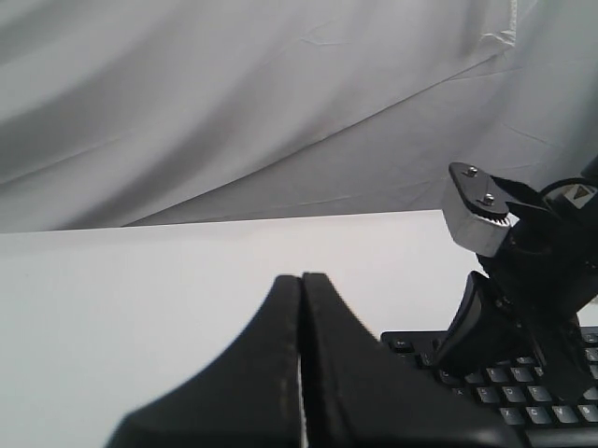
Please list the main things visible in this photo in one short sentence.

The photo shows a white tabletop, a grey sheet hanging behind it, a black keyboard, a black jointed mechanical device, and a blurred dark gripper in the foreground.

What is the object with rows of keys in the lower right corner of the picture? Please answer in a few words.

A black keyboard

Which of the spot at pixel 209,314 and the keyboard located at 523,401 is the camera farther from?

The spot at pixel 209,314.

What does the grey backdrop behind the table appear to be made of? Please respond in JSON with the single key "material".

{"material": "fabric"}

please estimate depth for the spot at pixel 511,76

675 millimeters.

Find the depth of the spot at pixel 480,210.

172 millimeters.

